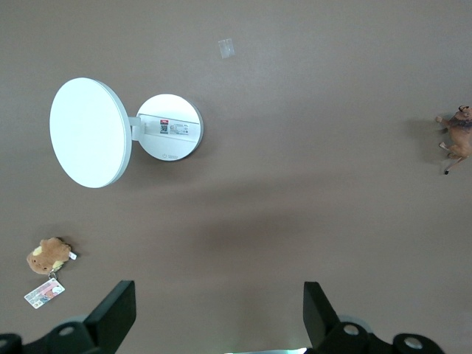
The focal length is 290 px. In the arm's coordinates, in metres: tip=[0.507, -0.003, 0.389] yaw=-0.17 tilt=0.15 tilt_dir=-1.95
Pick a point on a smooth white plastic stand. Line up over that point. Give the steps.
Smooth white plastic stand: pixel (92, 129)
Where the gripper would land: (239, 164)
Error right in the image ~ -0.146 m
Error up in the image ~ 0.084 m
Image right, in the arm's axes = (cos(yaw), sin(yaw)) = (cos(-0.17), sin(-0.17)) = (0.986, -0.169)
Image up, in the arm's axes = (-sin(yaw), cos(yaw)) = (0.169, 0.986)
Move = error right * image right + error up * image up = -0.146 * (0.986, -0.169) + 0.084 * (0.169, 0.986) = (-0.130, 0.107) m
Target = tip + move = (0.507, -0.003) + (-0.130, 0.107) = (0.377, 0.104) m
Distance to move = sqrt((-0.130)**2 + 0.107**2) = 0.168 m
Lined up already (within 0.02 m)? 0.168 >= 0.02, so no
